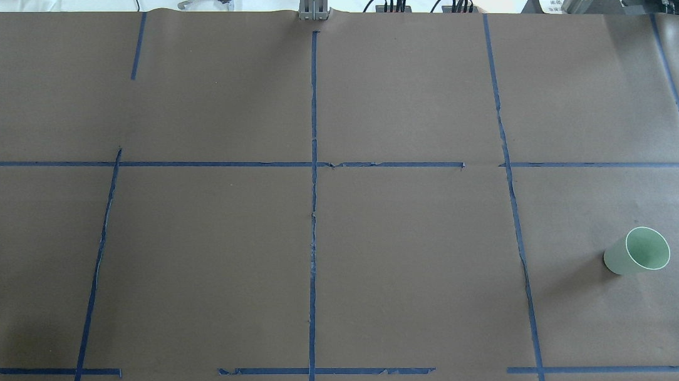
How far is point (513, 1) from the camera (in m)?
1.186
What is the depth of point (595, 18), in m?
1.038
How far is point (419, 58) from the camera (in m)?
0.988
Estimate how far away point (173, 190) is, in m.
0.872
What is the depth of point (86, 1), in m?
1.190
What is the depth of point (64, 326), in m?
0.781
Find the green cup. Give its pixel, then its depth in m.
(644, 248), 0.797 m
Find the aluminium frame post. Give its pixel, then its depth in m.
(312, 5), 0.991 m
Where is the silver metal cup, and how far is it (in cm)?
(575, 2), 107.4 cm
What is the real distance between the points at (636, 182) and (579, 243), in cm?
19.5
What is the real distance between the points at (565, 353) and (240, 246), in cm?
61.4
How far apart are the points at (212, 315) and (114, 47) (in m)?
0.657
